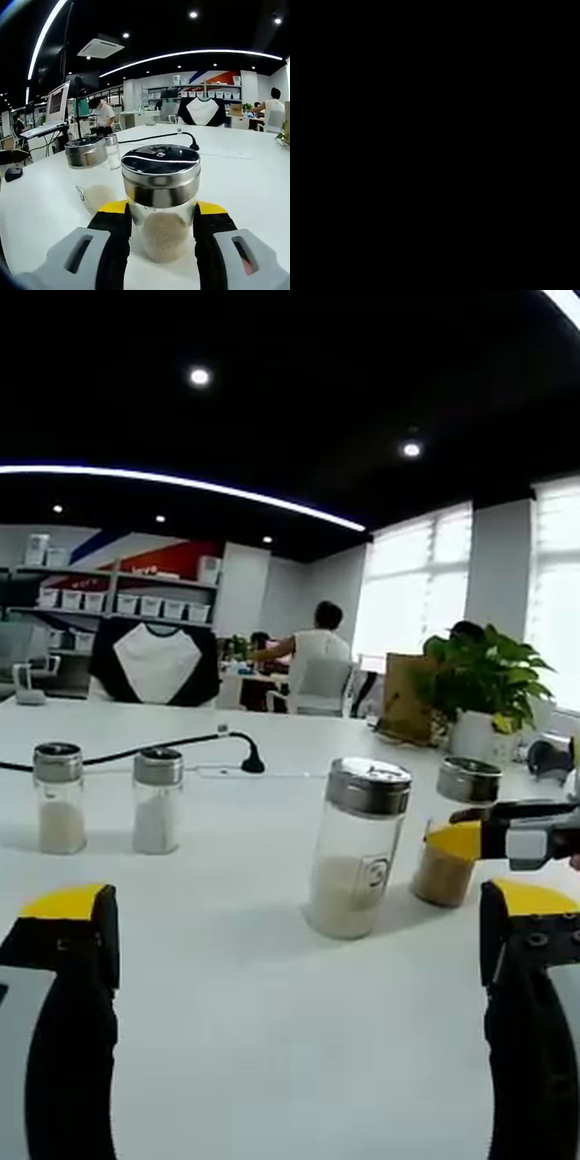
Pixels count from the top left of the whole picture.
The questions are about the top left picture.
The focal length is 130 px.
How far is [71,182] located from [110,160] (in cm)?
11.9

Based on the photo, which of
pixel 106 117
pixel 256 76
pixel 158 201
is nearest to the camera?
pixel 158 201

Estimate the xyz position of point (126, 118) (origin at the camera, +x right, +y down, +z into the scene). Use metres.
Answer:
(-0.556, -0.800, 3.839)

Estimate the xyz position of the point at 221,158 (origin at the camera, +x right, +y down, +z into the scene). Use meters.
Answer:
(0.225, 0.041, 0.331)

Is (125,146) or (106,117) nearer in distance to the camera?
(125,146)

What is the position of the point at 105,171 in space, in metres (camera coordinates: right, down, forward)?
(-0.047, 0.030, 0.142)

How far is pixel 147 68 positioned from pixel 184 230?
615.5 cm

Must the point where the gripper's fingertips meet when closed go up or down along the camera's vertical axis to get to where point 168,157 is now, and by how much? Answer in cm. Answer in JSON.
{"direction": "up", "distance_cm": 4.7}

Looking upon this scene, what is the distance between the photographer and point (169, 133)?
0.715 m

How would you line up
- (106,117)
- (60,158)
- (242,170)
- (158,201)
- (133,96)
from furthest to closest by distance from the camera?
(133,96)
(106,117)
(60,158)
(242,170)
(158,201)

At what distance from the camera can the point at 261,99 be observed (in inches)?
117.67

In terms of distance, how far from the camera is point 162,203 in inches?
2.64

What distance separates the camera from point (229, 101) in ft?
11.885

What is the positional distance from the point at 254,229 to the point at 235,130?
81.6 cm

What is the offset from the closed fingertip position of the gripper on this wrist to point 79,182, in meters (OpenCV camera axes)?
(-0.107, -0.013, 0.006)

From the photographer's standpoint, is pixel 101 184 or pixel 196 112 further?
pixel 196 112

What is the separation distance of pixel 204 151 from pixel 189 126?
1.708 feet

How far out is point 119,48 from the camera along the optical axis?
2.455 m

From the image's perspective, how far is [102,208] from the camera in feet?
0.294

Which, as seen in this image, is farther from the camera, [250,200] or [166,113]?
[166,113]

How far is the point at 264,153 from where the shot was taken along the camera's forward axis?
316 mm

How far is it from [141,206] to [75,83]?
6.723 ft

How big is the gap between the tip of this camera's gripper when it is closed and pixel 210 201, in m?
0.104

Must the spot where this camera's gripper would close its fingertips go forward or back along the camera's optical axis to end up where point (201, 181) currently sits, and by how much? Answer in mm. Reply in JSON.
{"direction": "forward", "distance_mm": 116}

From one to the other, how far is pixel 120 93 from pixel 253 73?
5941mm

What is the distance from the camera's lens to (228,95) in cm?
358.8

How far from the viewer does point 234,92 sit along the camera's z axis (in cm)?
354.2
